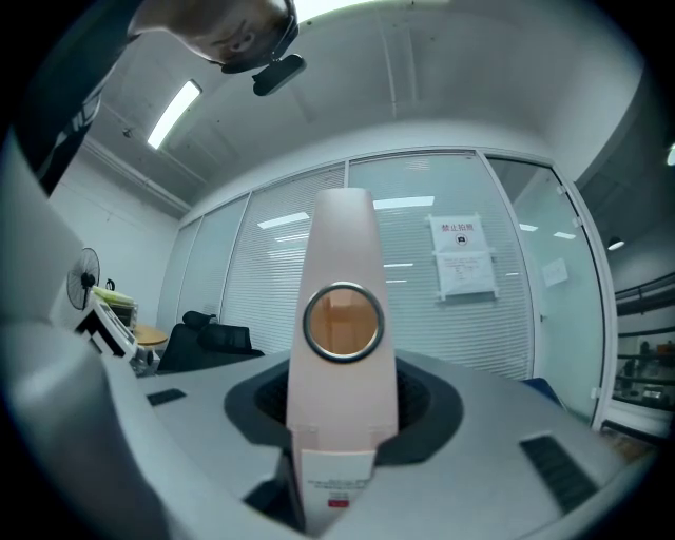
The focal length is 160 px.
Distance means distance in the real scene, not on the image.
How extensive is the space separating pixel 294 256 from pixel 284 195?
689mm

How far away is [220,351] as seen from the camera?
2.610ft

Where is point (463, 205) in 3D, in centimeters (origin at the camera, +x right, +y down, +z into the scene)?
(76.8, -41.0, 83.9)

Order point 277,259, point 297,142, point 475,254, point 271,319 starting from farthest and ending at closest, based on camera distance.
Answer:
point 297,142, point 277,259, point 271,319, point 475,254

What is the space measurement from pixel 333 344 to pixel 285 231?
126.3cm

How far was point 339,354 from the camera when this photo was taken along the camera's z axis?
0.206 ft

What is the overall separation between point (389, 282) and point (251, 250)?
1142 mm

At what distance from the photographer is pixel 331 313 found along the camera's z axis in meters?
0.071

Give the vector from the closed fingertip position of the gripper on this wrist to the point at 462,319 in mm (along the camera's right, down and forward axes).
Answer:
(610, 202, 573)

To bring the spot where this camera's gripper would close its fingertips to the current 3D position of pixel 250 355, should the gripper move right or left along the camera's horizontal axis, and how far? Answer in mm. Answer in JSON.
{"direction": "left", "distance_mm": 566}

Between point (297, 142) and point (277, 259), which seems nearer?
point (277, 259)

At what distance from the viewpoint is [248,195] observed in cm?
156.8

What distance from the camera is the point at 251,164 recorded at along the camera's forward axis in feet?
6.139

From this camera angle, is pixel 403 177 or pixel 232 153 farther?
pixel 232 153

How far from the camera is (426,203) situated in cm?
92.0

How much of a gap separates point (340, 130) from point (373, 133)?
1.469 feet

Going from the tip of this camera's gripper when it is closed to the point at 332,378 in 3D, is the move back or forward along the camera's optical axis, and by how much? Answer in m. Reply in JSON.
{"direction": "back", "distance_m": 0.046}

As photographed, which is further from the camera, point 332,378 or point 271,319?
point 271,319

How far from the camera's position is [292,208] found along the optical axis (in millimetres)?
1260

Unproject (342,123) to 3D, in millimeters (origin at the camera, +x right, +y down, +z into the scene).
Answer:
(-17, -1738, 1514)

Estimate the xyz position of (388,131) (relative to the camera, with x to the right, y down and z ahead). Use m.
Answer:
(0.443, -1.360, 1.249)

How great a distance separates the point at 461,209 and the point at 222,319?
1.979 metres

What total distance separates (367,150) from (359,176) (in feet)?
1.156

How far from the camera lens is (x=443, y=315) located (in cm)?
71.5

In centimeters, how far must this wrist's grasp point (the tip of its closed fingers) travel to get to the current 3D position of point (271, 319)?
104.2

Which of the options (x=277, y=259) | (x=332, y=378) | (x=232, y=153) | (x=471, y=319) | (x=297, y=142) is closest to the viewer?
(x=332, y=378)

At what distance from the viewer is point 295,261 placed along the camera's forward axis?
3.519 feet
